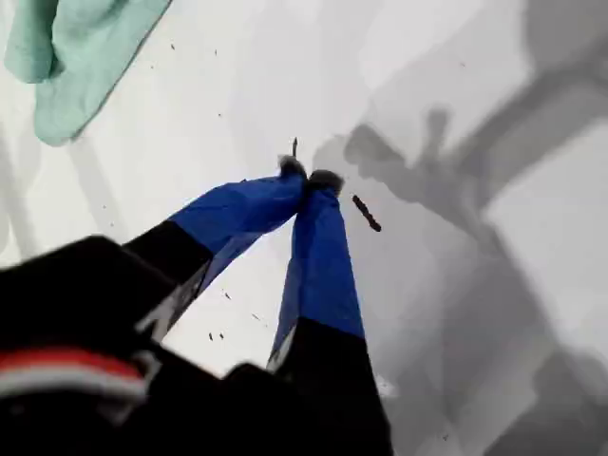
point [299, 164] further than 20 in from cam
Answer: no
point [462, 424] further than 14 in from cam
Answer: no
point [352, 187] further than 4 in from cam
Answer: yes
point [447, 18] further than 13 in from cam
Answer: no
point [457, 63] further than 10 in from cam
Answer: no
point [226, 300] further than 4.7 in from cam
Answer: yes
